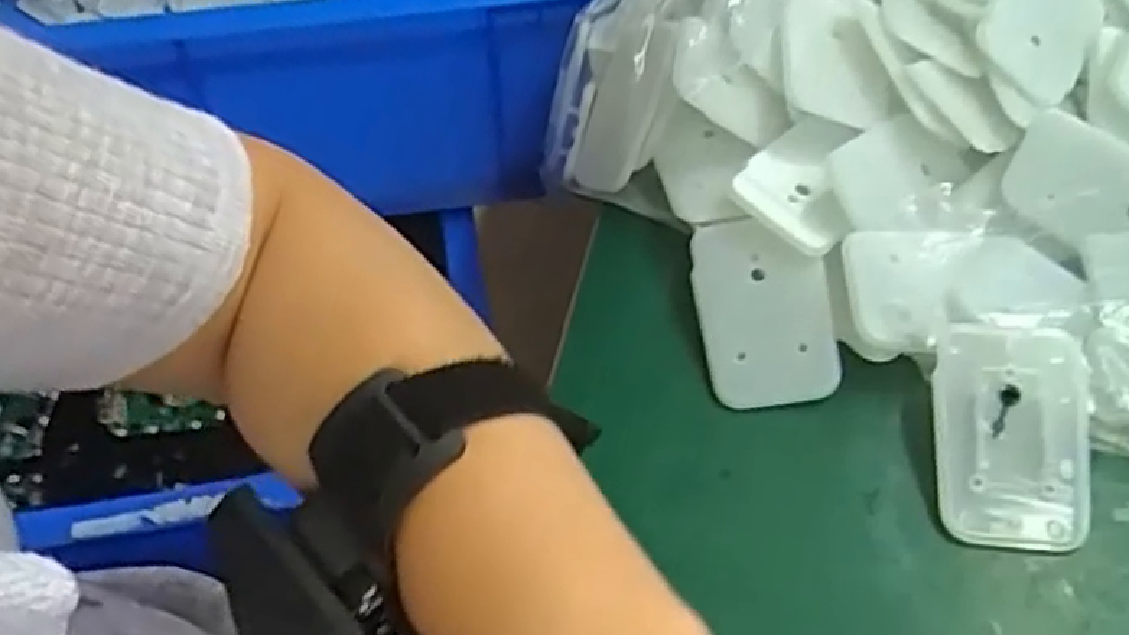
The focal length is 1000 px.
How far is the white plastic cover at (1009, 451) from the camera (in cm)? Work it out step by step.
Opposite edges: (1009, 327), (1009, 548)
Actual size ~ 6.7 cm
Size in the image = 548 - 327 = 221 px
Distance = focal length * actual size / size in the image = 1000 * 6.7 / 221 = 30.3 cm
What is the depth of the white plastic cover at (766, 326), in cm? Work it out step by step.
Opposite edges: (748, 219), (779, 406)
Actual size ~ 6.5 cm
Size in the image = sqrt((779 - 748)**2 + (406 - 219)**2) = 190 px
Distance = focal length * actual size / size in the image = 1000 * 6.5 / 190 = 34.2 cm
